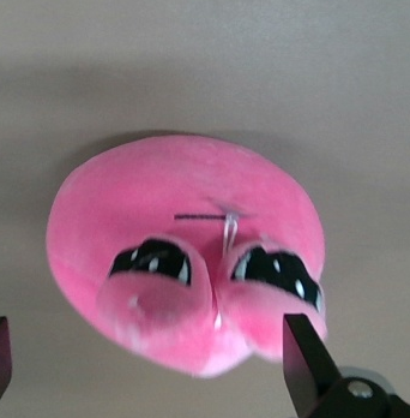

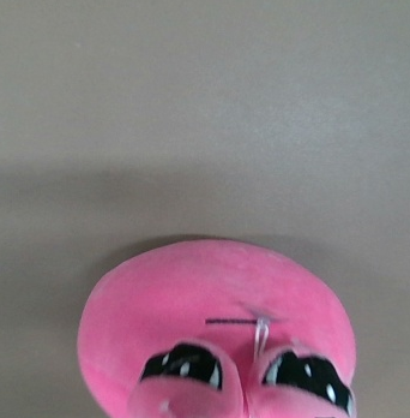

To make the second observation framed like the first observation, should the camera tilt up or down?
down
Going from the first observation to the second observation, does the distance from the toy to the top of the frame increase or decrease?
increase
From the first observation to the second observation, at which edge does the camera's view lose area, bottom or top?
bottom
